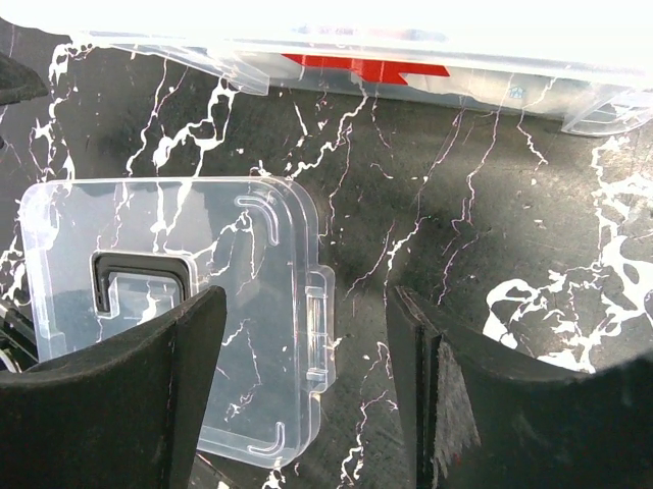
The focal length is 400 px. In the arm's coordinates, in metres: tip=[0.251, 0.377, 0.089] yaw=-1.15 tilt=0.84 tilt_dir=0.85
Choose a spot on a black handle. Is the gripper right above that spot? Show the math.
Black handle: pixel (105, 264)
Where the gripper would land: (364, 264)
Offset right in the picture ≈ -0.165 m
Offset up in the picture ≈ -0.009 m
Picture right, in the arm's axes = (cos(yaw), sin(yaw)) = (cos(-1.15), sin(-1.15)) = (0.408, -0.913)
Picture up, in the arm's axes = (-sin(yaw), cos(yaw)) = (0.913, 0.408)
Move = offset right * picture right + offset up * picture up = -0.165 * (0.408, -0.913) + (-0.009) * (0.913, 0.408) = (-0.076, 0.147) m
New position = tip + move = (0.251, 0.377) + (-0.076, 0.147) = (0.175, 0.524) m
Length of the move = sqrt((-0.076)^2 + 0.147^2) = 0.165 m
Lined up (within 0.02 m)? 0.165 >= 0.02, so no
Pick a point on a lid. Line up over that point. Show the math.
Lid: pixel (155, 254)
Where the gripper would land: (364, 264)
Offset right in the picture ≈ -0.141 m
Offset up in the picture ≈ -0.004 m
Picture right, in the arm's axes = (cos(yaw), sin(yaw)) = (cos(-1.15), sin(-1.15)) = (0.408, -0.913)
Picture up, in the arm's axes = (-sin(yaw), cos(yaw)) = (0.913, 0.408)
Move = offset right * picture right + offset up * picture up = -0.141 * (0.408, -0.913) + (-0.004) * (0.913, 0.408) = (-0.061, 0.127) m
New position = tip + move = (0.251, 0.377) + (-0.061, 0.127) = (0.190, 0.504) m
Length of the move = sqrt((-0.061)^2 + 0.127^2) = 0.141 m
Lined up to begin with (within 0.02 m)? 0.141 >= 0.02, so no
